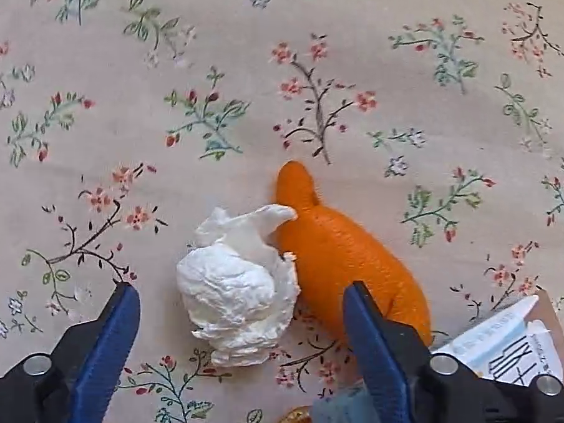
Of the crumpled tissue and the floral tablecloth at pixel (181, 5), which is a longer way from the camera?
the floral tablecloth
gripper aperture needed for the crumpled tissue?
4.6 cm
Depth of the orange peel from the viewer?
14.7 cm
